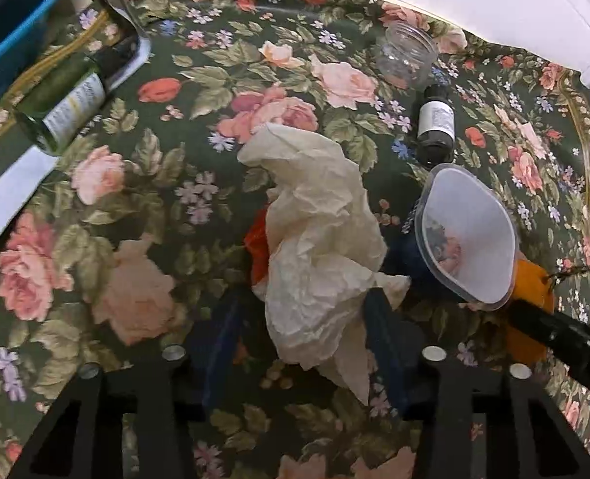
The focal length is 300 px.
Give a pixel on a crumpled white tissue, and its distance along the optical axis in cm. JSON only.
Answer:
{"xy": [319, 243], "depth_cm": 10.1}

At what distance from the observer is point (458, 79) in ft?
0.790

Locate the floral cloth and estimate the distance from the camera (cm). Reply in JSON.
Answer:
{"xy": [147, 199], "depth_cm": 12.9}

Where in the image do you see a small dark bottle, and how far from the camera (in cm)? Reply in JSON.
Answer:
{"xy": [435, 128], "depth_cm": 16.8}

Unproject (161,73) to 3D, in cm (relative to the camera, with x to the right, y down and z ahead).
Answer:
(-8.4, -10.2, 15.4)

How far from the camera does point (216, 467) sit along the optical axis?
99 mm

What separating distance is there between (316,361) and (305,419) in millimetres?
36

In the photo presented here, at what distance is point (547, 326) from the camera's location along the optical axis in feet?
0.377

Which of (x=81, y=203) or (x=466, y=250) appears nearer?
(x=81, y=203)

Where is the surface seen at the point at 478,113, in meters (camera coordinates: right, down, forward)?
(0.173, -0.117, 0.228)

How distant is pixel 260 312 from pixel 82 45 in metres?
0.205

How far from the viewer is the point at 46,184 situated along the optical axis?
11.5cm

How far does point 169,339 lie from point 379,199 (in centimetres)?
12.7

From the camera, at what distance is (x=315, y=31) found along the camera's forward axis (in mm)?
204

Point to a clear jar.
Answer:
(405, 54)

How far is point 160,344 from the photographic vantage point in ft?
0.366

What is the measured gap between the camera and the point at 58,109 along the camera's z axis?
3.96 inches

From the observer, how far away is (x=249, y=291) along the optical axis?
0.129m

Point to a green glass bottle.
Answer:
(69, 101)

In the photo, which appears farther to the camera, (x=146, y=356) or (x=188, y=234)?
(x=188, y=234)

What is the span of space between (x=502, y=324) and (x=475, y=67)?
0.903 ft
